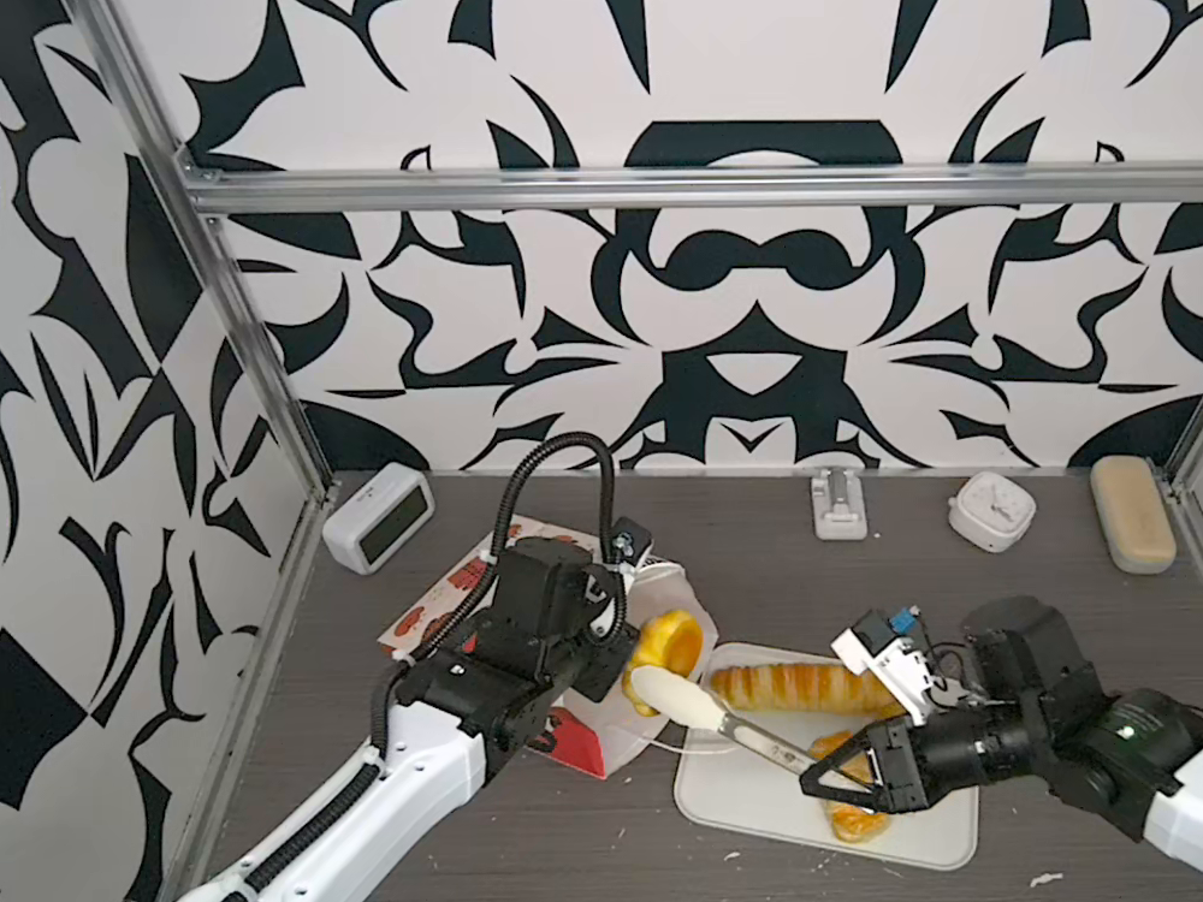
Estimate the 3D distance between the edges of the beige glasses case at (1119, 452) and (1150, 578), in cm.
18.3
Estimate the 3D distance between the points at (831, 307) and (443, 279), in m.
0.45
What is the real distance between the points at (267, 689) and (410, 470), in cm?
30.9
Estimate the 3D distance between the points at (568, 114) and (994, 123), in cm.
42.7
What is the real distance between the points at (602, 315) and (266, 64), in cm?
41.0
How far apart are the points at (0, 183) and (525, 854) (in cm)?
72.4
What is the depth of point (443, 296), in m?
1.07
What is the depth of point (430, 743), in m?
0.54
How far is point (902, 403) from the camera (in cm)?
119.8
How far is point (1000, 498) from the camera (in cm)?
116.4
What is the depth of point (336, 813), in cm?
48.0
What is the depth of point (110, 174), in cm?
89.0
